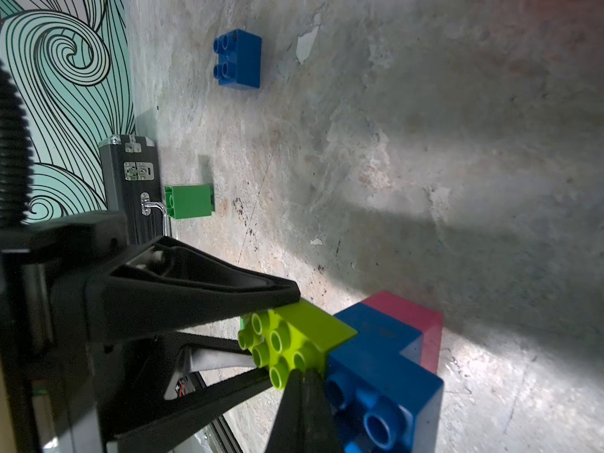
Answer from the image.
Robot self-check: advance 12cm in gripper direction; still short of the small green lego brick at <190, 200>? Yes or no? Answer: yes
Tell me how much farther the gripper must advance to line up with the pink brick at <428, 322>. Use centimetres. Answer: 2.3cm
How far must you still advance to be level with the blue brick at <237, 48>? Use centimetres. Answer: 16.1cm
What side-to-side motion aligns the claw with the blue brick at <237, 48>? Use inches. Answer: left by 1.8in
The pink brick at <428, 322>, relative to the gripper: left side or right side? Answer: right
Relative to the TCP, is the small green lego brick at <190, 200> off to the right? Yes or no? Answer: no
